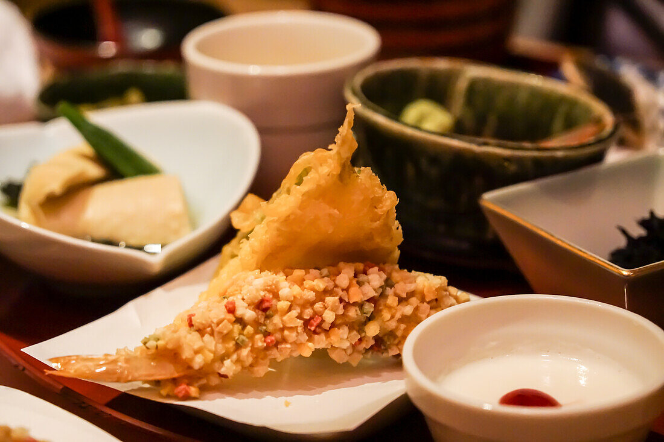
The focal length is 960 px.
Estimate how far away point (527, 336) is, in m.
0.285
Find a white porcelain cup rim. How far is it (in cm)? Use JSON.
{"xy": [280, 18], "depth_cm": 45.8}
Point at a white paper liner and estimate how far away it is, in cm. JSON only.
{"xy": [244, 395], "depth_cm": 29.0}
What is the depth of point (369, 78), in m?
0.400
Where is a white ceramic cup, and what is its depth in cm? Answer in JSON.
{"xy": [280, 77], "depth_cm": 39.4}
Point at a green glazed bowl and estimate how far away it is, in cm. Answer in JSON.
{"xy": [469, 148], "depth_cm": 34.4}
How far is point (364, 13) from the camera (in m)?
0.486
